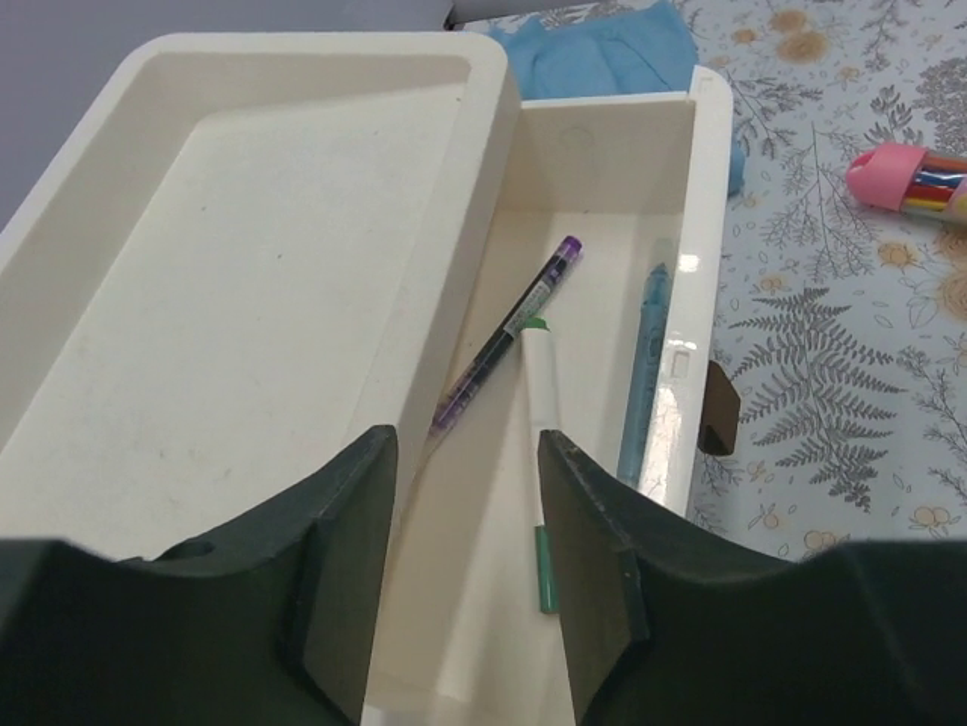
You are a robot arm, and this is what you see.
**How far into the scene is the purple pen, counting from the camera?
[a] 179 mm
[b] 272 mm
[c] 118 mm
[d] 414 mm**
[b]

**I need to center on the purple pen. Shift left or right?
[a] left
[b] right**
[b]

